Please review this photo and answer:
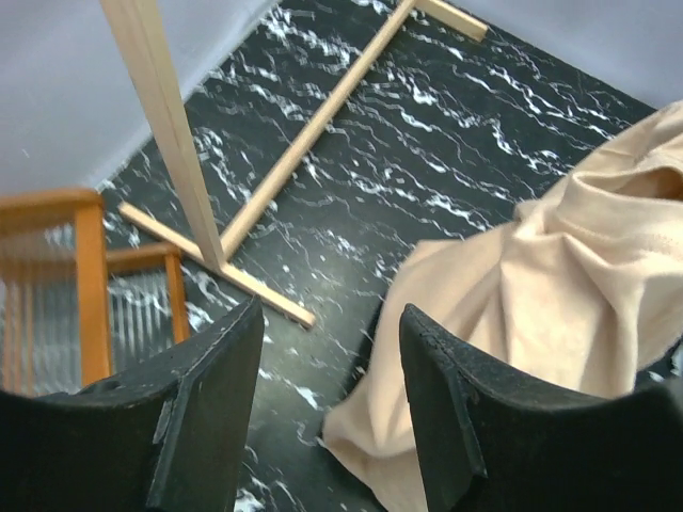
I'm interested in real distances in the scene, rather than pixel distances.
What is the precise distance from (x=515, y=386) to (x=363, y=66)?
0.639m

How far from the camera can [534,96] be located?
2.296 ft

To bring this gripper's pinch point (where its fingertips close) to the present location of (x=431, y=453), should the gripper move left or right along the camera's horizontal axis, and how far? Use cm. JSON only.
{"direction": "right", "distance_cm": 2.4}

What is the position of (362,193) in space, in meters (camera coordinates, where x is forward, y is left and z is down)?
(0.583, -0.040, -0.091)

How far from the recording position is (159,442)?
6.3 centimetres

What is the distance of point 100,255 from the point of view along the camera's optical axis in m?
0.341

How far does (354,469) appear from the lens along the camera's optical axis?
429mm

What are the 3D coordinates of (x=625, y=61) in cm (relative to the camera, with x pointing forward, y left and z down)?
(72.5, -51.3, -34.7)

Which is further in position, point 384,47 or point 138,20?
point 384,47

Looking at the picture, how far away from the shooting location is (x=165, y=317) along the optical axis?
0.484m

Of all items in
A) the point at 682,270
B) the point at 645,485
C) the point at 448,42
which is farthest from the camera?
the point at 448,42

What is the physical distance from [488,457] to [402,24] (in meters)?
0.793

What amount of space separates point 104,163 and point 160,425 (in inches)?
22.14

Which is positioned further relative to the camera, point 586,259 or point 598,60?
point 598,60

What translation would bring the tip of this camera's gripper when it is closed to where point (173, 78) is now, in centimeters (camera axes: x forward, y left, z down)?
(7.9, 8.6, -11.8)

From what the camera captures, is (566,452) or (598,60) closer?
(566,452)

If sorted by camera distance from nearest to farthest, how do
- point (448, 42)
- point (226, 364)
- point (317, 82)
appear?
point (226, 364) → point (317, 82) → point (448, 42)

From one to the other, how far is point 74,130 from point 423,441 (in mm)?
526

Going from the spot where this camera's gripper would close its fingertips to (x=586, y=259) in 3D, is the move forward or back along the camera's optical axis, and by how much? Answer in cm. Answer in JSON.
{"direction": "forward", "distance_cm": 5.7}

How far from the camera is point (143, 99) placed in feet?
0.779

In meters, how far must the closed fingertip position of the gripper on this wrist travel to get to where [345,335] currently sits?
0.366

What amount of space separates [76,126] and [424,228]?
1.459ft

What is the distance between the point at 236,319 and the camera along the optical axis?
121mm

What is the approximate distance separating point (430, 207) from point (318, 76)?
0.892ft

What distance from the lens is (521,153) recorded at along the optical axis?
651 mm

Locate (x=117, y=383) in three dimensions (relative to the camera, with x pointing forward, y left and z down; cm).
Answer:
(7.6, 4.0, 2.3)

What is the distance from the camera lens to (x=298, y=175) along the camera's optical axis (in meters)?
0.579
